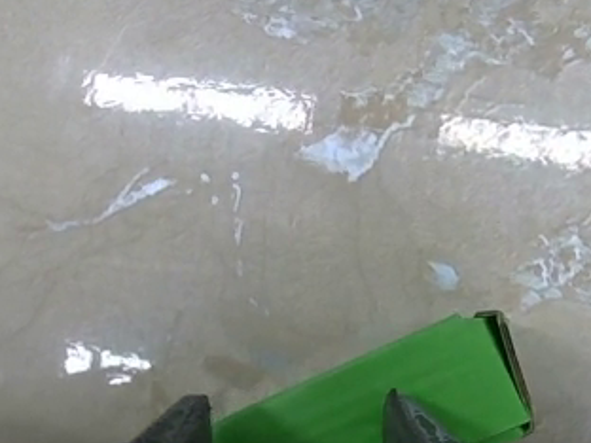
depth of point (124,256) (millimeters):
245
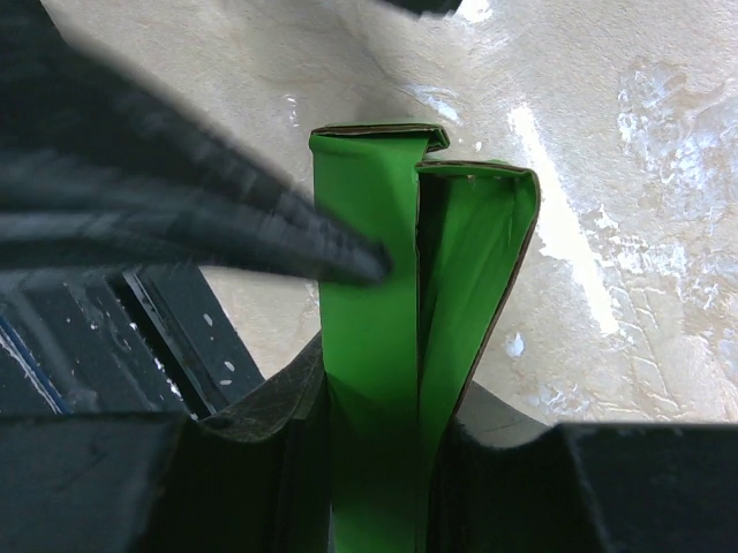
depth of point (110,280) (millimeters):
204
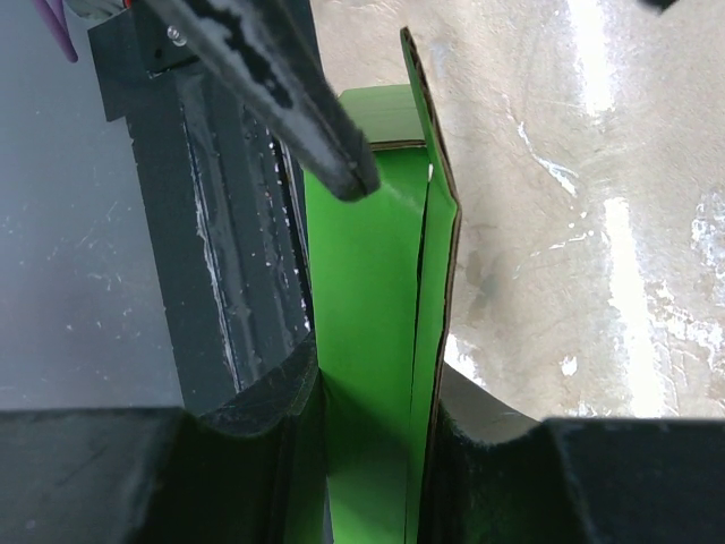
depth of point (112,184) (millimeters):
322
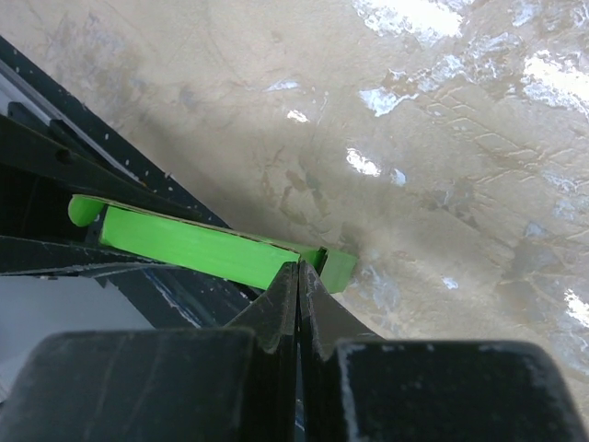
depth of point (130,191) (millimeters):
204
